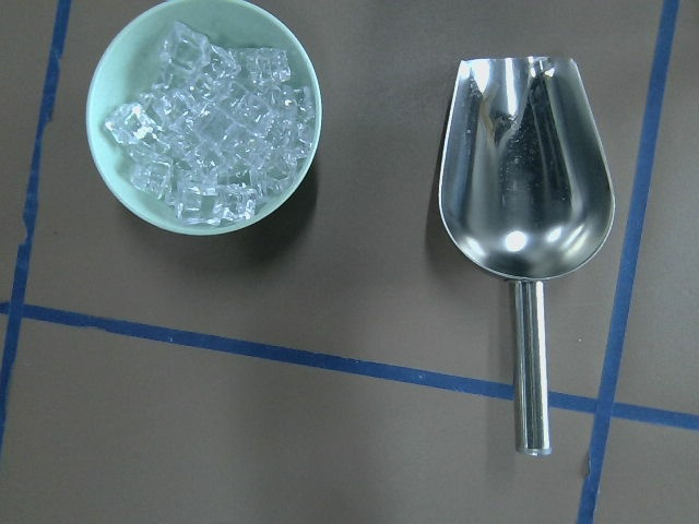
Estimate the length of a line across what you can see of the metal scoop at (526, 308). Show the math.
True span: about 23.9 cm
Opposite edges: (526, 58), (526, 453)
Span in the image = 453 - 58 = 395 px
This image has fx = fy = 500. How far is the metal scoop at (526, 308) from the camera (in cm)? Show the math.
Distance = focal length * true span / span in the image = 500 * 23.9 / 395 = 30.3 cm
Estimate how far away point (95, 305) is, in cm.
34.8
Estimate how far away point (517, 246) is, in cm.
30.4
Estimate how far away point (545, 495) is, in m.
0.329
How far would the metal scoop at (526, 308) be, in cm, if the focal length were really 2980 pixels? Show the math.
Distance = focal length * true span / span in the image = 2980 * 23.9 / 395 = 180.3 cm
